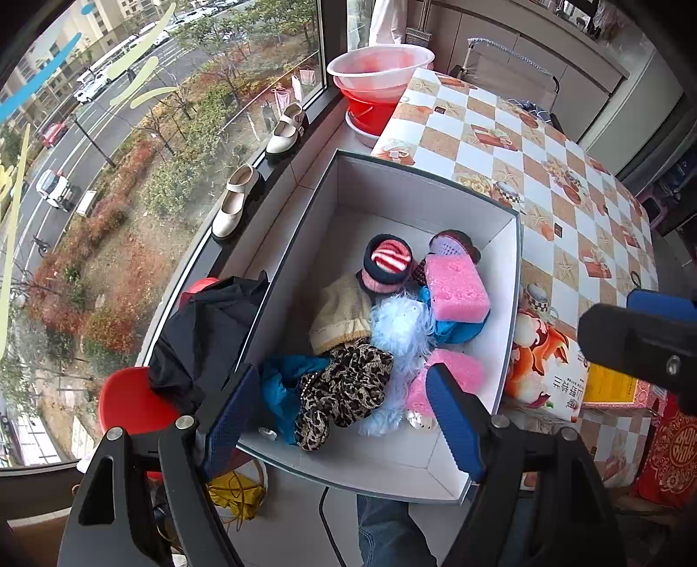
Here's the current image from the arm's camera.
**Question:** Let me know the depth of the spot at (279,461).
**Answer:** about 169 mm

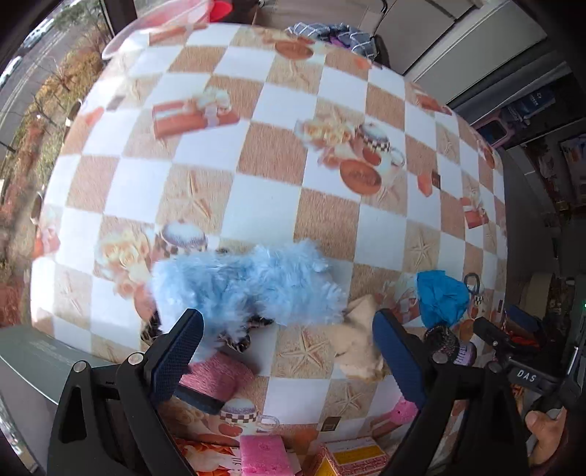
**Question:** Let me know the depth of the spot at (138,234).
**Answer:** about 180 mm

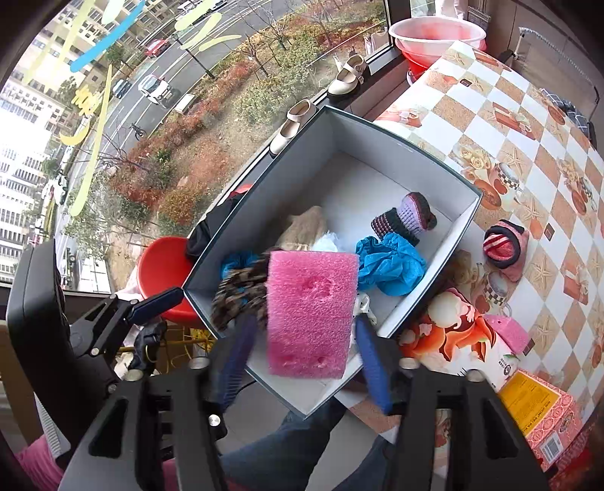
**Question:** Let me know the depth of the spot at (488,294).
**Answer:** about 236 mm

